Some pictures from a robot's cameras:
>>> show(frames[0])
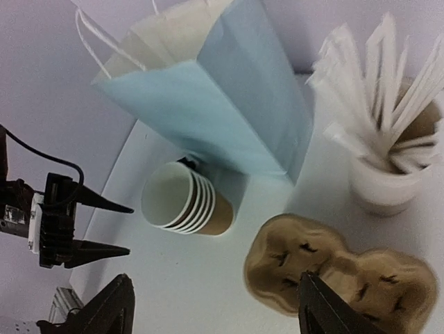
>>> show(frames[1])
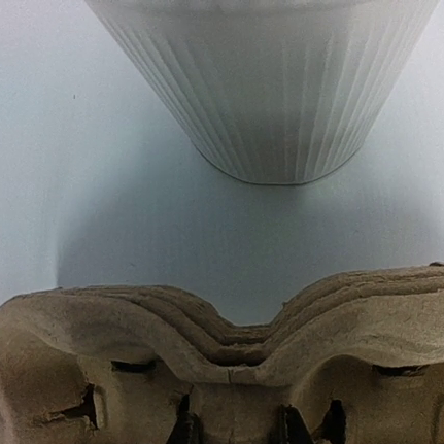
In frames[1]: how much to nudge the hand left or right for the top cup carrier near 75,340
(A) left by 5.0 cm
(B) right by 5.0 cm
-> (A)
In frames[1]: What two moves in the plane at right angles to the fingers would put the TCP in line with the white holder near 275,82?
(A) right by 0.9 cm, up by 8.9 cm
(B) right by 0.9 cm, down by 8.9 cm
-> (A)
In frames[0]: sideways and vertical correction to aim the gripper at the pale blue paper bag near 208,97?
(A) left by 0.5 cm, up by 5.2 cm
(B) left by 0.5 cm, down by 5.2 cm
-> (A)
